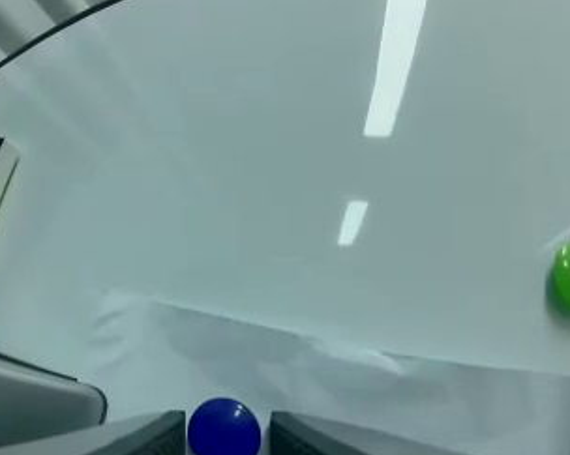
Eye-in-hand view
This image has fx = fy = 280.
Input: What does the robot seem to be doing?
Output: Picking up or placing a small round object
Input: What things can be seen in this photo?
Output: A blue ball-like object between two gripper fingers, part of a round green object, and a glossy pale surface with light reflections and a wrinkled whitish area.
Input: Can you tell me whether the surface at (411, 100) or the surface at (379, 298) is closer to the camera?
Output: the surface at (379, 298)
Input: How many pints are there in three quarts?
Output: There are six pints in three quarts.
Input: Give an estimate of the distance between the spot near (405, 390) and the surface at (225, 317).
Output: 0.078 meters
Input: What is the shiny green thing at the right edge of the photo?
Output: A round green object, only partly in view
